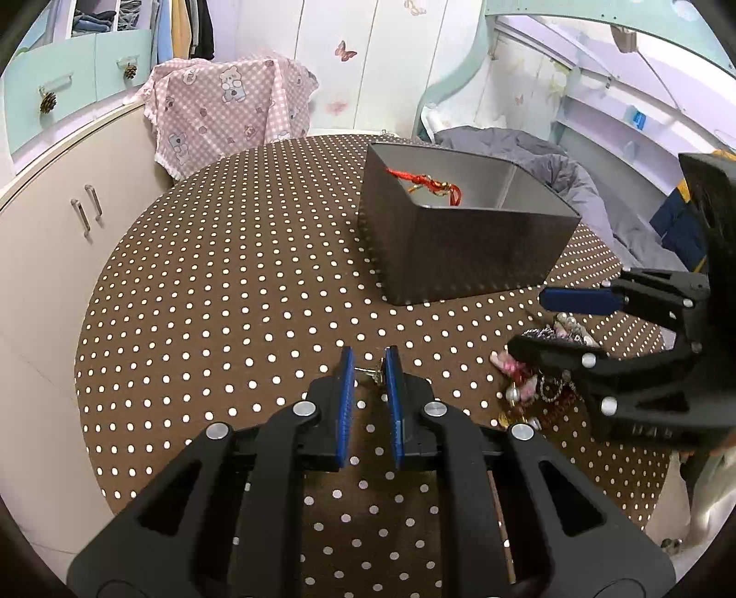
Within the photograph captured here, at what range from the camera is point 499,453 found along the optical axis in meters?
0.062

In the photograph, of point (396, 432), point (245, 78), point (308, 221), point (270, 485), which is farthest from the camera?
point (245, 78)

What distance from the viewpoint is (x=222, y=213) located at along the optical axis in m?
0.215

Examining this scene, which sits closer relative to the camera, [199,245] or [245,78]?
[199,245]

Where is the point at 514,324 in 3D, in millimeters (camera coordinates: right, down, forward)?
(97, 26, 172)

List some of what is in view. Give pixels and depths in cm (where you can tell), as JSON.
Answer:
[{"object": "tin box", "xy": [460, 257], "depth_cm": 15.3}, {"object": "white cabinet", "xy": [55, 221]}, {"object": "small metal earring", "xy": [375, 370], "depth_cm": 13.6}]

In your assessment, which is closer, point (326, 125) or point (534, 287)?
point (534, 287)

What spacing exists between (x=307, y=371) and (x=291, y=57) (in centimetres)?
166.3

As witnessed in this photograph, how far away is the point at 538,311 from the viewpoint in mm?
184

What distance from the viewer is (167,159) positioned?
74.5 centimetres

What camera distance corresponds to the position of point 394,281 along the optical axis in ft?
0.533

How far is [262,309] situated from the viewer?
0.153 meters

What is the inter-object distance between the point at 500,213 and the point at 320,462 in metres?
0.138

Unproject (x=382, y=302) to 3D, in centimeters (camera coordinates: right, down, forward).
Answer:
(0.8, 1.1, 17.0)

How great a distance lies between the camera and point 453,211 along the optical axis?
128 millimetres

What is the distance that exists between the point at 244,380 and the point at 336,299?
7.1cm

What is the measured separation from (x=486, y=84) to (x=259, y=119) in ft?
4.852

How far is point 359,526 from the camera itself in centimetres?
8.3
